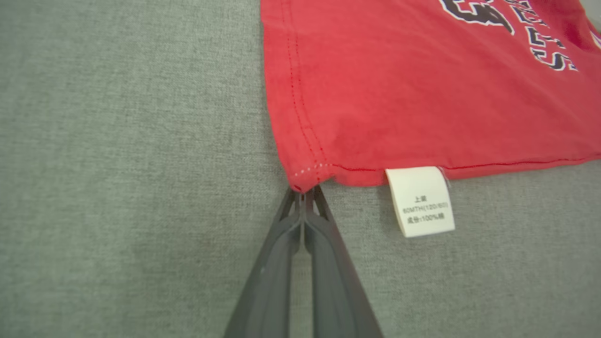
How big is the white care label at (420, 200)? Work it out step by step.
Actual size ≈ 2.9 cm
Opposite edges: (413, 167), (428, 233)
Apparent size = √((428 - 413)² + (233 - 167)²) = 68 px
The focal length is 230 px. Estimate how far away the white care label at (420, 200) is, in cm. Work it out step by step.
Distance = focal length × actual size / apparent size = 230 × 2.9 / 68 = 9.8 cm
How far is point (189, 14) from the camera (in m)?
0.117
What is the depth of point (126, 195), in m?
0.086
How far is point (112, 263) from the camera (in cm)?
8.0
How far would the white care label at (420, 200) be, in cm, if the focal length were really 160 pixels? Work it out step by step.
Distance = focal length × actual size / apparent size = 160 × 2.9 / 68 = 6.8 cm
